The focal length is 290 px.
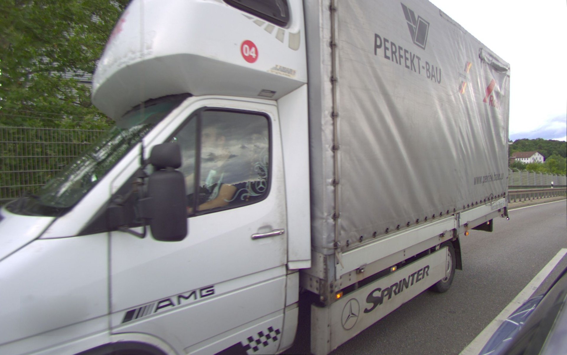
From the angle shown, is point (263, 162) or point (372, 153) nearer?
point (372, 153)

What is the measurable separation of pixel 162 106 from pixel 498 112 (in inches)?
194

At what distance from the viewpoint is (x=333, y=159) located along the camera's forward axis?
2089mm

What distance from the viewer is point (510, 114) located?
4999 mm

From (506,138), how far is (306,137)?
15.3 ft

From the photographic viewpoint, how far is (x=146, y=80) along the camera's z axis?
194 centimetres

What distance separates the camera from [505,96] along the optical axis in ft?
15.7

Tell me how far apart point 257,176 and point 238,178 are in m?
0.25

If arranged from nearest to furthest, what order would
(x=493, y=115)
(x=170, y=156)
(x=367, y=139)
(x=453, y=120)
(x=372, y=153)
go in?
(x=170, y=156) < (x=367, y=139) < (x=372, y=153) < (x=453, y=120) < (x=493, y=115)

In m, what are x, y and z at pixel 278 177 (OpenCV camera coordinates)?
(-0.01, 0.02, 2.15)

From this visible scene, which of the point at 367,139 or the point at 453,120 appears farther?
the point at 453,120

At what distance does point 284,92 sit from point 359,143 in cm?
65

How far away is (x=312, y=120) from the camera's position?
80.1 inches

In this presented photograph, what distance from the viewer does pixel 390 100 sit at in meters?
2.40

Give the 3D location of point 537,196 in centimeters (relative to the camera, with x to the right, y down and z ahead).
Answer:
(1941, 161, 2207)

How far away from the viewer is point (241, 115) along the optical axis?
1.86 m

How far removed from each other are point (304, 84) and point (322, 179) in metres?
0.67

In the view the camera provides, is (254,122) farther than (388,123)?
No

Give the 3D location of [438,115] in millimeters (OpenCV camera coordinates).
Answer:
(1587, -559, 2934)

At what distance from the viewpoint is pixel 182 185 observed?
5.42 feet

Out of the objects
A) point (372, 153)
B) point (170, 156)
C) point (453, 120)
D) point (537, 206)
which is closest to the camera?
point (170, 156)

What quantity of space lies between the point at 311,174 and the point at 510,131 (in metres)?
4.74

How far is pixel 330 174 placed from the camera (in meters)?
2.19
